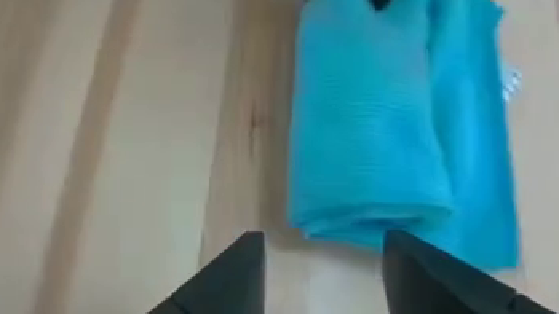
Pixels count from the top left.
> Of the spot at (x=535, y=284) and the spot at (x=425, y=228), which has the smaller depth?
spot at (x=425, y=228)
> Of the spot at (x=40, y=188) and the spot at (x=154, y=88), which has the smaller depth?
spot at (x=40, y=188)
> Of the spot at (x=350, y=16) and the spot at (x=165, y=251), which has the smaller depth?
spot at (x=165, y=251)
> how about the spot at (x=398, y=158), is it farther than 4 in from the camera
Yep
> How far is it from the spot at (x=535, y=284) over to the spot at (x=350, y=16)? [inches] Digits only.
5.0
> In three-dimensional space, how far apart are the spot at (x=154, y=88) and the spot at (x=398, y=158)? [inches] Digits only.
3.3
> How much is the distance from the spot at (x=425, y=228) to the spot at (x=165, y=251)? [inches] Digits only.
3.3
